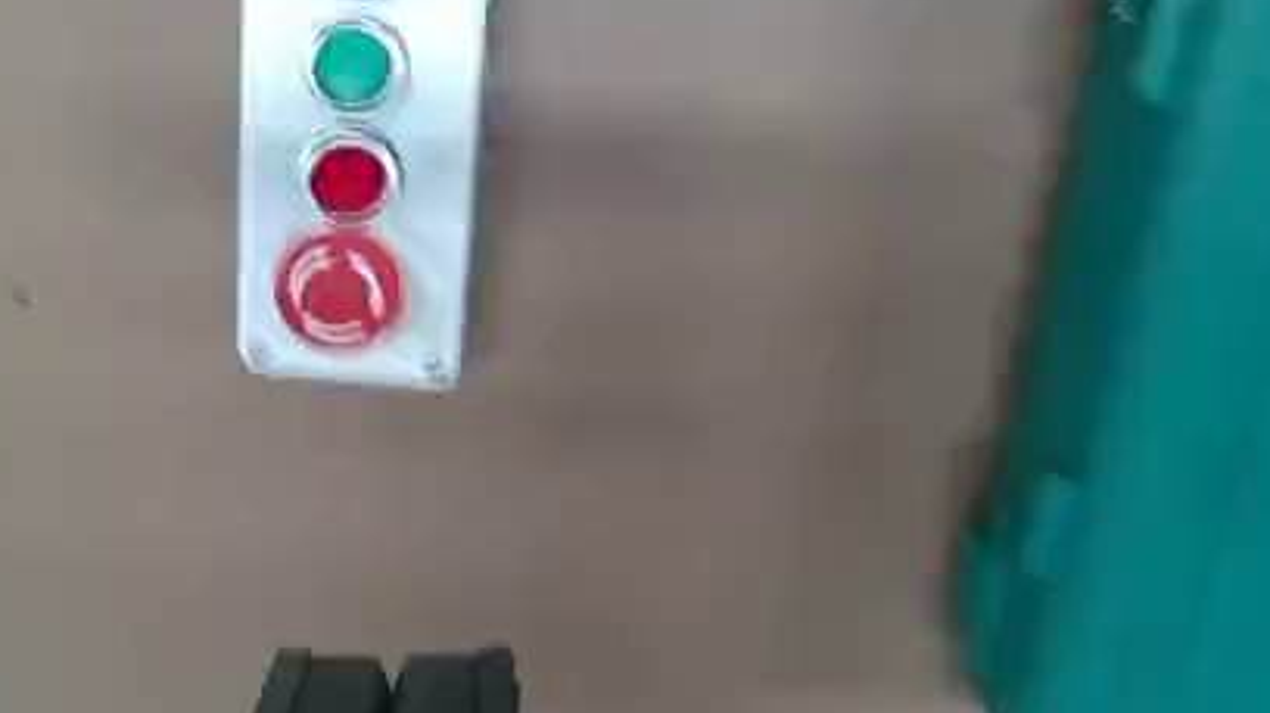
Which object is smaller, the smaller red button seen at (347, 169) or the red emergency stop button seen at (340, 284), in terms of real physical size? smaller red button
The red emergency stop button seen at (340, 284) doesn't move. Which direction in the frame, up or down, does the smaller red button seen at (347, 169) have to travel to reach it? down
